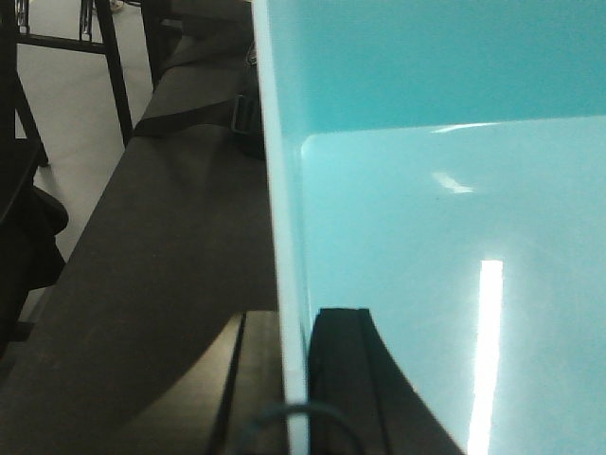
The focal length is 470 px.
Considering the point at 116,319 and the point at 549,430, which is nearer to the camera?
the point at 549,430

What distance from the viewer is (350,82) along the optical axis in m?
0.206

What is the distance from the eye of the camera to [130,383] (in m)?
0.465

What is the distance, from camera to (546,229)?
19.8cm

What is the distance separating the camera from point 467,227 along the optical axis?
199 mm

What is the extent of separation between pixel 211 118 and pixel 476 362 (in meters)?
0.772

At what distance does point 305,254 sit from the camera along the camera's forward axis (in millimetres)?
188

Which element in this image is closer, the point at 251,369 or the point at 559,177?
the point at 251,369

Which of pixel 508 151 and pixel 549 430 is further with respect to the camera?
pixel 508 151

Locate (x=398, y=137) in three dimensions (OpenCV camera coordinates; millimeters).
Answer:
(50, -33, 222)

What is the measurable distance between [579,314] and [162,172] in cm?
63.6

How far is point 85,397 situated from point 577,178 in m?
0.449

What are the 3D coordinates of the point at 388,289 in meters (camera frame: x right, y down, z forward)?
(0.038, 0.032, 0.184)

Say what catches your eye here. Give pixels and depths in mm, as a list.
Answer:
- blue bin (445, 237): 196 mm

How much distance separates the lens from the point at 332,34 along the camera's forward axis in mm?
191

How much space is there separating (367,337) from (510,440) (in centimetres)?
10.1

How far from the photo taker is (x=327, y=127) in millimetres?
221

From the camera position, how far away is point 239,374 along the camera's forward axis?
79 mm
